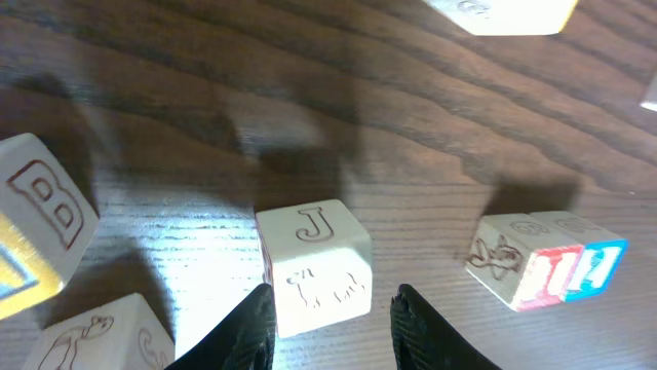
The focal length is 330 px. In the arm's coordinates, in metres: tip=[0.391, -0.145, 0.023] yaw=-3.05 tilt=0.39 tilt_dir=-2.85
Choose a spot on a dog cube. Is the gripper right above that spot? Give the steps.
Dog cube: pixel (606, 245)
Going straight down, the gripper lands at: (325, 299)
Offset right in the picture ≈ 0.130 m
Offset up in the picture ≈ -0.010 m (measured in the arm's xy plane; from this camera angle, the point appears above the landing spot)
Picture right, in the arm's axes = (cos(yaw), sin(yaw)) = (cos(-3.05), sin(-3.05)) = (-0.996, -0.091)
Picture up, in the arm's axes = (-sin(yaw), cos(yaw)) = (0.091, -0.996)
Move = offset right × picture right + offset up × picture up = 0.130 × (-0.996, -0.091) + (-0.010) × (0.091, -0.996) = (-0.130, -0.002) m
New position = tip + move = (0.391, -0.145) + (-0.130, -0.002) = (0.261, -0.147) m
Length of the move = √((-0.130)² + (-0.002)²) = 0.130 m
Lined up (within 0.02 m)? 0.130 ≥ 0.02, so no
